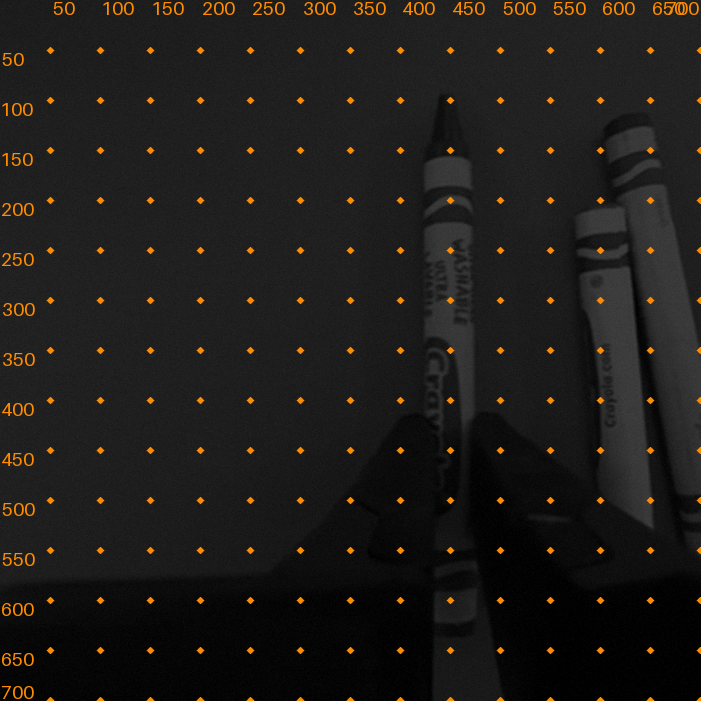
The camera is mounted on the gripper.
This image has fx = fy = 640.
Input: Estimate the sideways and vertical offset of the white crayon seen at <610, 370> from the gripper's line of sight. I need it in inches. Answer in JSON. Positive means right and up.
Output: {"right_in": 1.1, "up_in": 0.6}
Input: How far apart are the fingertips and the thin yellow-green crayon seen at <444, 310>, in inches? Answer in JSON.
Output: {"answer_in": 1.0}
